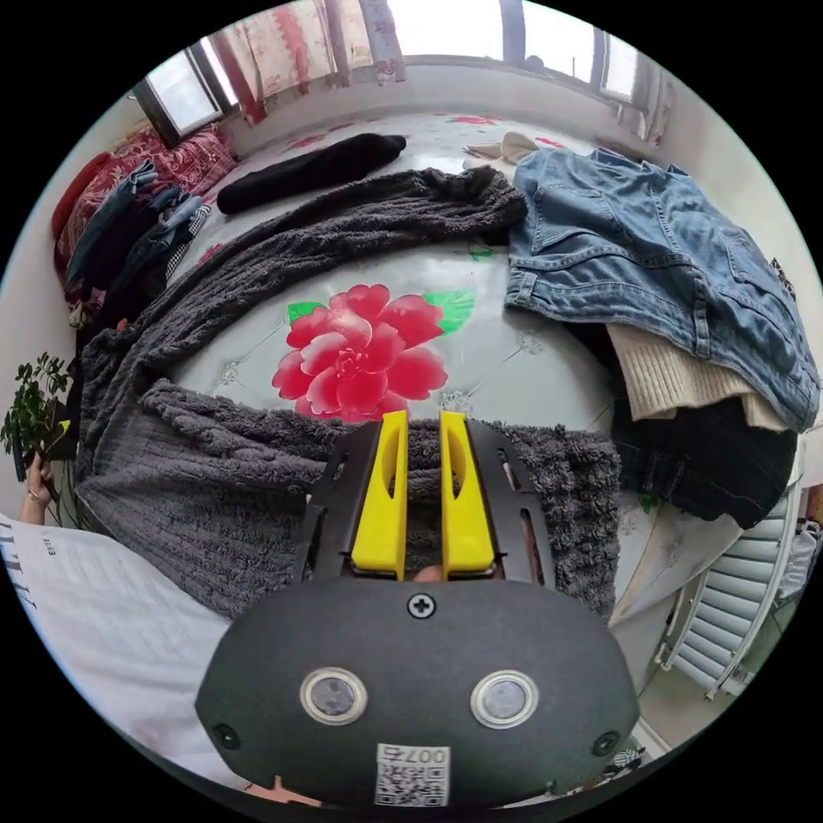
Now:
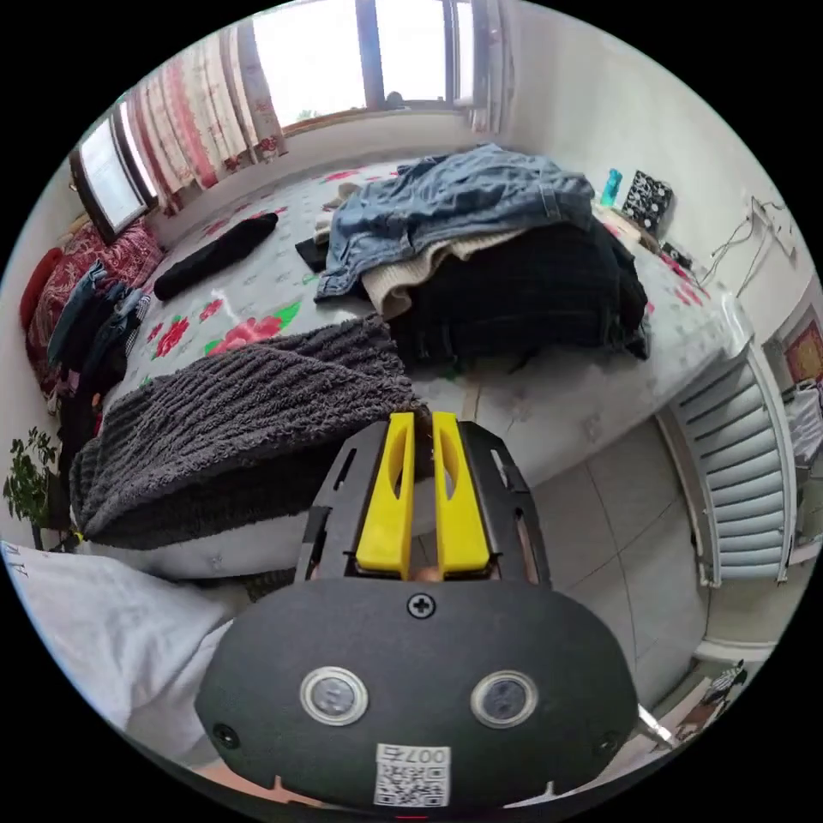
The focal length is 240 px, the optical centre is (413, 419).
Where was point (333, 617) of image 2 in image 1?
on the gripper
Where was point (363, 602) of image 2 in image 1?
on the gripper
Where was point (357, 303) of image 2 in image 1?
[567, 340]
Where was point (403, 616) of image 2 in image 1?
on the gripper
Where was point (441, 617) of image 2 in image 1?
on the gripper
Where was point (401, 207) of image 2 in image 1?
[697, 267]
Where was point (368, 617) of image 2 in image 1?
on the gripper
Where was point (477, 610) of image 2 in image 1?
on the gripper
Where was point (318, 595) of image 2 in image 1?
on the gripper
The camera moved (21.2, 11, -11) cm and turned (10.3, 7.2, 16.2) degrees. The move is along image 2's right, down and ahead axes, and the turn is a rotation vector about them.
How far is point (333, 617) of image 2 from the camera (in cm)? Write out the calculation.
Same point in image 1: it moves with the camera, so can't triangulate
Depth: about 4.1 cm
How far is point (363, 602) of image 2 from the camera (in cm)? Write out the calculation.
Same point in image 1: it moves with the camera, so can't triangulate
Depth: about 4.5 cm
